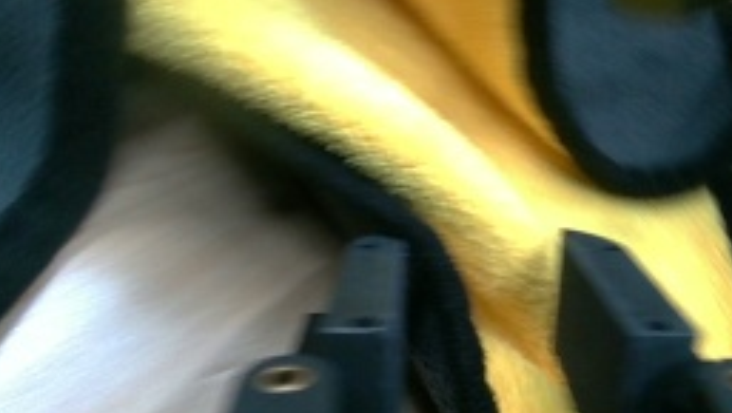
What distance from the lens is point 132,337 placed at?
0.12 meters

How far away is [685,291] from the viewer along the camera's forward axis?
0.15 m

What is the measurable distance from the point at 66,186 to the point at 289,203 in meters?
0.04

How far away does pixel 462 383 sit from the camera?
9.5 cm

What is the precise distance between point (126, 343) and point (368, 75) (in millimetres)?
65

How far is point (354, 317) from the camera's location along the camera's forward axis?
75 mm

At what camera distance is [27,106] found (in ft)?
0.43

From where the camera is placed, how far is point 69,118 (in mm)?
131

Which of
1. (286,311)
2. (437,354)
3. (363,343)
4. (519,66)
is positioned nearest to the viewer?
(363,343)

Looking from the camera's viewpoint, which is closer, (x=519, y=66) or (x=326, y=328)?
(x=326, y=328)

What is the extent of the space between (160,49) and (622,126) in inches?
4.95

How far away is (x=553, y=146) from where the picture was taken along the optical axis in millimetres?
156

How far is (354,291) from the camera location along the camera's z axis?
0.08m

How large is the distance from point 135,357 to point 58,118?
5.2cm

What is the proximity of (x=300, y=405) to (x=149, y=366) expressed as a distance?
62mm

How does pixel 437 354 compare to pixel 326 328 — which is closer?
pixel 326 328

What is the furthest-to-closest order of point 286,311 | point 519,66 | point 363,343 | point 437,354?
point 519,66
point 286,311
point 437,354
point 363,343

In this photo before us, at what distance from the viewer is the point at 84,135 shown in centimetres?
13.2

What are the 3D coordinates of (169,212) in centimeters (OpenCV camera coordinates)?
(-4.0, 0.1, 13.2)

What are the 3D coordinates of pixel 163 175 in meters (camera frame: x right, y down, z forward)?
(-0.043, -0.006, 0.137)

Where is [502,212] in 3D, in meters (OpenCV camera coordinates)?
(0.023, 0.001, 0.102)

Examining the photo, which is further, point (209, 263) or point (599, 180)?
point (599, 180)

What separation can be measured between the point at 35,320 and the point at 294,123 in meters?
0.06
